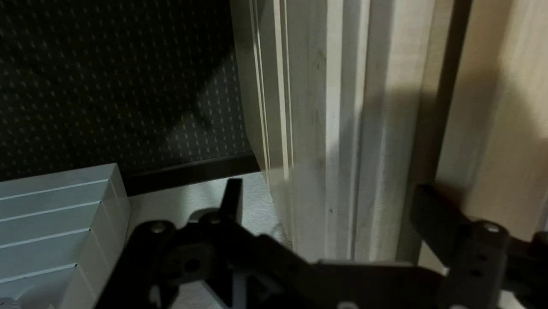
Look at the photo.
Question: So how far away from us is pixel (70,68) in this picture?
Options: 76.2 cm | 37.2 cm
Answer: 76.2 cm

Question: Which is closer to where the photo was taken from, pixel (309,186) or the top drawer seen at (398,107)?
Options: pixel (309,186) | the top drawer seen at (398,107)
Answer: the top drawer seen at (398,107)

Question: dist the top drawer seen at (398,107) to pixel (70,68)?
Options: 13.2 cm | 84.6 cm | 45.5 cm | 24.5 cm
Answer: 84.6 cm

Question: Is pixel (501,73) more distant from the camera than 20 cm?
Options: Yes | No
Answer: No

